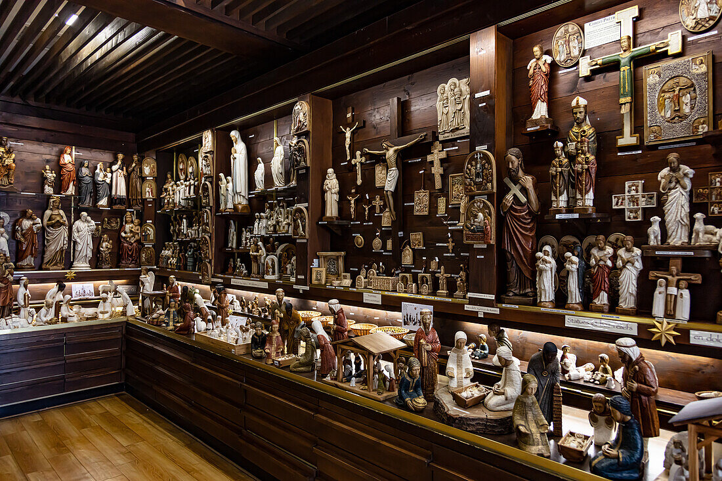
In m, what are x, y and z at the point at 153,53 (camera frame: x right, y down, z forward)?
(-2.42, -2.18, 5.30)

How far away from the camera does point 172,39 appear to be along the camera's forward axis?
16.2ft

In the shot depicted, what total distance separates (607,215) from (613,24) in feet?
4.18

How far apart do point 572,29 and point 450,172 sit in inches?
54.4

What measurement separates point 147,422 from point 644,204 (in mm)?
5504

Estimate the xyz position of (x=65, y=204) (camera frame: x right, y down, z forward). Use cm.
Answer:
(-497, -61, 766)

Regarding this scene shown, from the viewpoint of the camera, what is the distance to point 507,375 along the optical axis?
249cm

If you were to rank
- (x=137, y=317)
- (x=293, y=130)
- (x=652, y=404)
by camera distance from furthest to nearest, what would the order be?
(x=137, y=317) > (x=293, y=130) > (x=652, y=404)

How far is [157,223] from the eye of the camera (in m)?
8.15

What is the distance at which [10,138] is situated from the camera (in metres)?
7.05

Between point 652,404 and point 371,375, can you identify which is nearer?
point 652,404

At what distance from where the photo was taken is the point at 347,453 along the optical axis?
3.03 metres

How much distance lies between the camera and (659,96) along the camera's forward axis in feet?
9.15

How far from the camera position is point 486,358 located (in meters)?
3.42

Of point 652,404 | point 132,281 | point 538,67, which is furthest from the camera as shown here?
point 132,281

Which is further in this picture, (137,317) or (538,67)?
(137,317)

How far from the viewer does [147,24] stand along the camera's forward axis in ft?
14.1

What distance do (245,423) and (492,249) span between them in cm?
266

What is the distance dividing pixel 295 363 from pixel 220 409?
133 centimetres

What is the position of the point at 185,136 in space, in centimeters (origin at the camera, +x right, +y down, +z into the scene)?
(-270, -160, 699)

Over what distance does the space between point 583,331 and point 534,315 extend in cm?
32

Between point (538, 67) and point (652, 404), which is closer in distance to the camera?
point (652, 404)

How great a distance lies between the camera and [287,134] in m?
5.71
